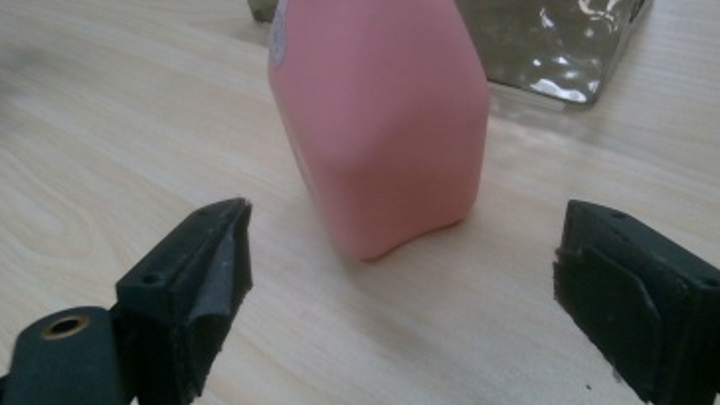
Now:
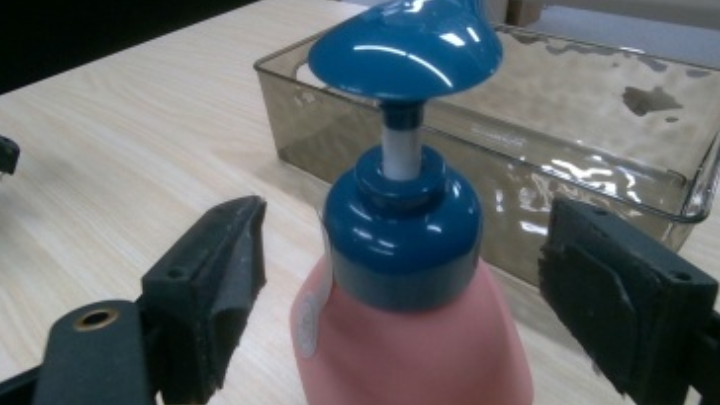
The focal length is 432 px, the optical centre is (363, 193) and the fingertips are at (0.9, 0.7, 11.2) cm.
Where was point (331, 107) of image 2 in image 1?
out of view
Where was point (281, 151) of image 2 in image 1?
[257, 13]
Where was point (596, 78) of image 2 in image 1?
out of view
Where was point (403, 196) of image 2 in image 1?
out of view
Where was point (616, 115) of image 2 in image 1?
out of view
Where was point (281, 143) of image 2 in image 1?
[258, 6]
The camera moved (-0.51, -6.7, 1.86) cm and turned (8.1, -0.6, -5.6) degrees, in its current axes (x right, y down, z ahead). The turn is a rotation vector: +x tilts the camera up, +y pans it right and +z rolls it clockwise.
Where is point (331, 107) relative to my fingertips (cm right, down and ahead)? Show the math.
In image 1: out of view, so can't triangulate
Depth: about 25.4 cm
Right of the camera = (x - centre x) * depth / focal length = (331 - 363) * 25.4 / 432 = -1.9 cm
Down from the camera = (y - centre y) * depth / focal length = (107 - 193) * 25.4 / 432 = -5.1 cm
From the fingertips = (right, down, depth) - fingertips = (-1.9, -5.1, 25.4) - (0.9, 0.7, 11.2) = (-2.8, -5.8, 14.2) cm
Between the fingers? no
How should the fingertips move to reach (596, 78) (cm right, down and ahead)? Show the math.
In image 1: out of view, so can't triangulate
Depth: about 29.6 cm
Right of the camera: about 16.1 cm
Down from the camera: about -8.0 cm
From the fingertips = (right, down, depth) - fingertips = (16.1, -8.0, 29.6) - (0.9, 0.7, 11.2) = (15.2, -8.7, 18.4) cm
Between the fingers? no
